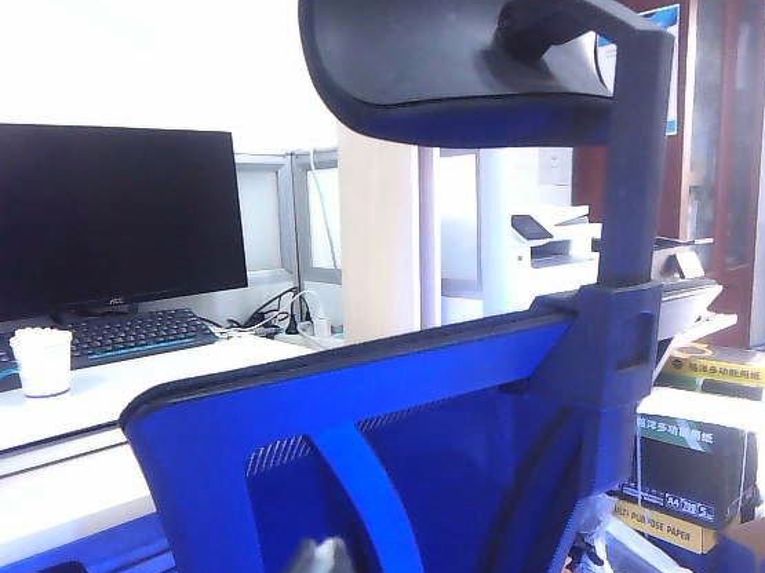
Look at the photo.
Tip to tip, the white cup measures about 95 mm.
The photo places the monitor at a depth of 1128 mm.
Between the keyboard and the white cup, the one that comes first in depth is the white cup.
